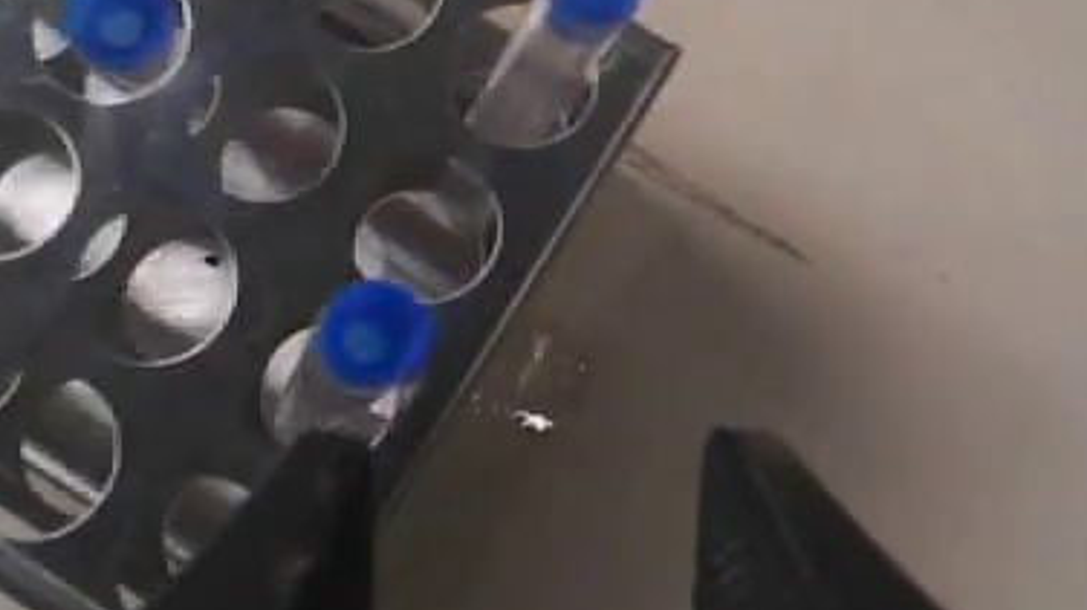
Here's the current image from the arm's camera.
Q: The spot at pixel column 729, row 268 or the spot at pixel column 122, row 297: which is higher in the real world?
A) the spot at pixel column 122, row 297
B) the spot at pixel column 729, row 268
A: A)
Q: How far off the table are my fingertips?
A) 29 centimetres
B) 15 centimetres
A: B)
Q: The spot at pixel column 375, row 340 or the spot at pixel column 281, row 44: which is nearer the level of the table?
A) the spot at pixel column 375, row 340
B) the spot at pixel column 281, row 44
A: B)
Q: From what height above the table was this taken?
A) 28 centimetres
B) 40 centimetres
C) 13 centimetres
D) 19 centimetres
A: A)
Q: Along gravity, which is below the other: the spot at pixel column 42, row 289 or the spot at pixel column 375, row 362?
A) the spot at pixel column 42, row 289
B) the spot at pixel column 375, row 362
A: A)
